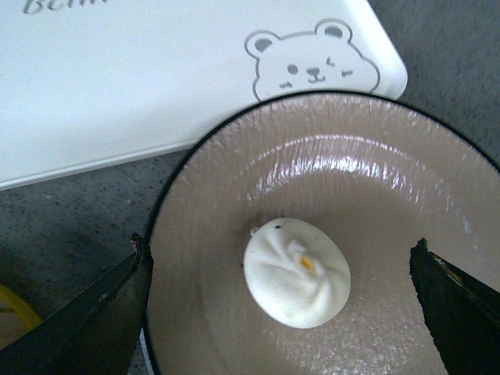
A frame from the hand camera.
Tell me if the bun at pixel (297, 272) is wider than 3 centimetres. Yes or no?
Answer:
yes
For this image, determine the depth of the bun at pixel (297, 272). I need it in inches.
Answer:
About 6.1 inches.
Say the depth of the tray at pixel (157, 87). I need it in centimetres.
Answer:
That's 25.2 centimetres.
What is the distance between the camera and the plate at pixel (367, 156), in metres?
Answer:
Its depth is about 0.195 metres.
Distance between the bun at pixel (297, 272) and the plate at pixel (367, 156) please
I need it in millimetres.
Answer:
That's roughly 89 millimetres.
